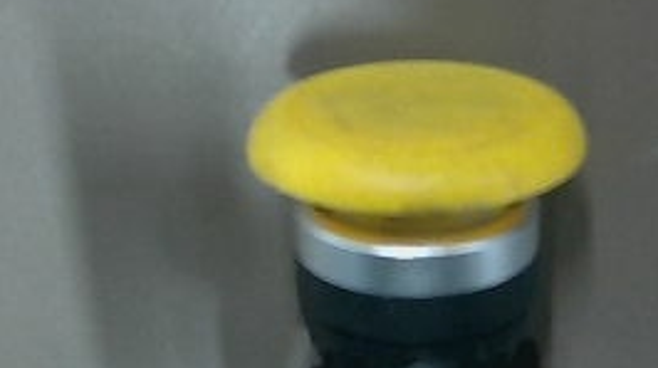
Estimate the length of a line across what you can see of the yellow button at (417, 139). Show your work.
Real span ≈ 3.9 cm
Edge pixels: (248, 139), (585, 139)
Span in pixels = 585 − 248 = 337 px
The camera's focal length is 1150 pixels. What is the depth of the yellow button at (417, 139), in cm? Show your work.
Distance from the camera = focal length × real span ÷ span in pixels = 1150 × 3.9 ÷ 337 = 13.3 cm
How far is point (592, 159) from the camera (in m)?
0.153
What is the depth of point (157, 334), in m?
0.165
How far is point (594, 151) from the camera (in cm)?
15.3
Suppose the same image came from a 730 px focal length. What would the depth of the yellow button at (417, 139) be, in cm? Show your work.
Distance from the camera = focal length × real span ÷ span in pixels = 730 × 3.9 ÷ 337 = 8.4 cm
